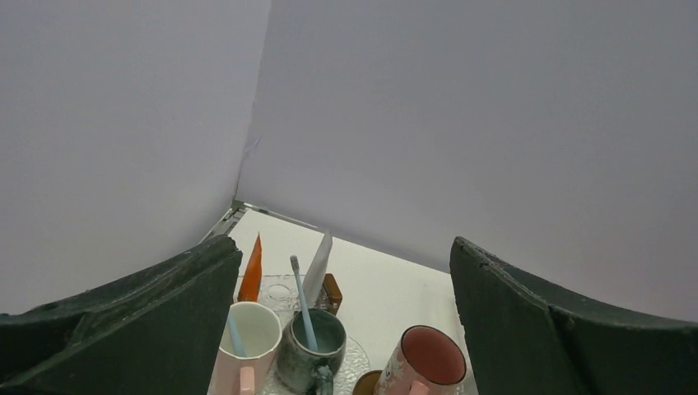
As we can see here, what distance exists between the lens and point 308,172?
82.1 centimetres

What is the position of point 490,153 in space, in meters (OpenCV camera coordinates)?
(0.289, -0.101, 0.750)

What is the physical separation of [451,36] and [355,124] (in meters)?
0.25

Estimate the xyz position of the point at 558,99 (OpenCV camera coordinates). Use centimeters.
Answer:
(39.6, -19.7, 68.6)

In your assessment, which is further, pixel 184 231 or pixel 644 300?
pixel 644 300

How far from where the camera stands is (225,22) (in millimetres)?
518

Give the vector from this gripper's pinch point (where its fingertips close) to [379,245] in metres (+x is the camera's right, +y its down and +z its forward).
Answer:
(0.069, 0.093, 0.738)

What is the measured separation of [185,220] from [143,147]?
0.23 m

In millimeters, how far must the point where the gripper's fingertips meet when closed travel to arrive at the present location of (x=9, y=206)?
292

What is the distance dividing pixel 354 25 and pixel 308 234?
0.45 meters

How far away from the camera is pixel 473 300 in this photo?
0.12 metres

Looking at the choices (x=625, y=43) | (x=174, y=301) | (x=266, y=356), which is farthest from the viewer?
(x=625, y=43)

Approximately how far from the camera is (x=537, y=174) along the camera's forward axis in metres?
0.76

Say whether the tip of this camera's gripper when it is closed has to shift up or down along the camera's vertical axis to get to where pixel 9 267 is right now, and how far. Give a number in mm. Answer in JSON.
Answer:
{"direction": "down", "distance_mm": 38}

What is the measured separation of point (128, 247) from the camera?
0.47 m

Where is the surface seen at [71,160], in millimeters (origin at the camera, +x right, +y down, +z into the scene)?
(-256, -38, 320)

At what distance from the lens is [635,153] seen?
71.4 cm

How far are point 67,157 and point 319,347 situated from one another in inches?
14.82

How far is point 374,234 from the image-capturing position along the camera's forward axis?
876mm

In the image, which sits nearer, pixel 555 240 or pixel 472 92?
pixel 472 92

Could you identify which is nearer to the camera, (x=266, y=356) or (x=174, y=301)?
(x=174, y=301)

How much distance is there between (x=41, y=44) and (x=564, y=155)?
0.82 metres

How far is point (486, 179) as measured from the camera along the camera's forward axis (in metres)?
0.78

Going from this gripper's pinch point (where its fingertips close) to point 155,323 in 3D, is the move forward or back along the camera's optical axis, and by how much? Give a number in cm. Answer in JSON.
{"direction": "back", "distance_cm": 6.1}

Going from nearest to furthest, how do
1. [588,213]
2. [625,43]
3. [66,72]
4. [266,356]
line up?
[66,72]
[266,356]
[625,43]
[588,213]

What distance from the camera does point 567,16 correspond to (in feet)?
2.04

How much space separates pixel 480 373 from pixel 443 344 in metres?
0.39
